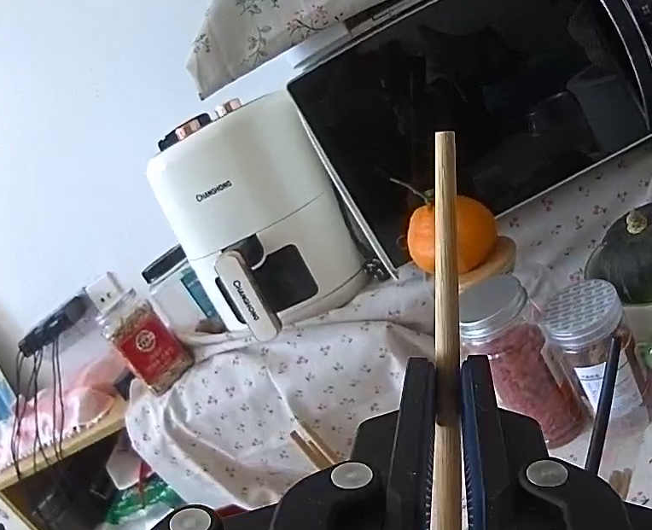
The point at x=159, y=287 is at a depth of 0.812 m.
In camera coordinates, the point at x=110, y=476 has a depth of 0.961 m.
The point at x=14, y=61 sits 0.914 m from the camera.
In the real scene, the point at x=580, y=149 and the point at x=14, y=61 are separated by 1.078 m, point to point.
The camera's distance to the point at x=580, y=149 comes out to 0.514 m.
The distance from the camera to the point at x=299, y=96 is 0.532 m.
